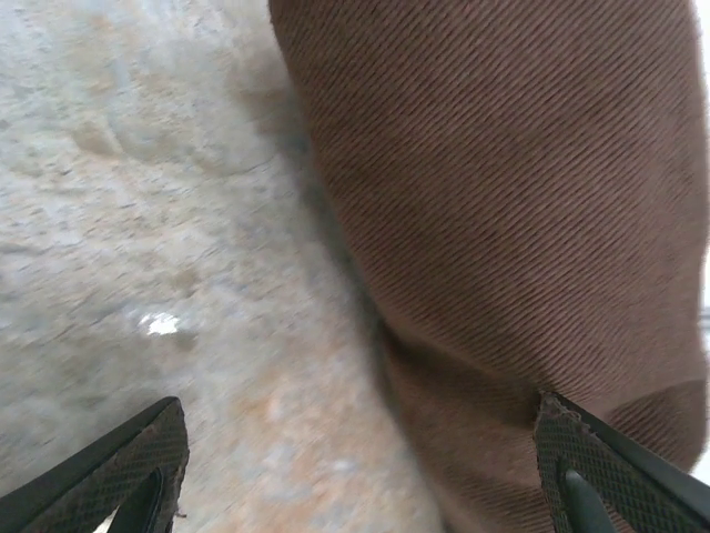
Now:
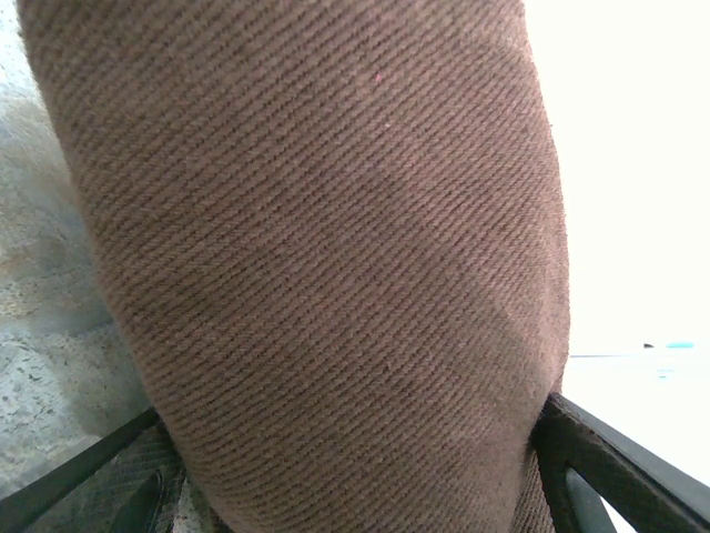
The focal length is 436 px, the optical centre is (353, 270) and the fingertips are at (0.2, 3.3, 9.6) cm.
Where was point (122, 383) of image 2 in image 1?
[330, 215]
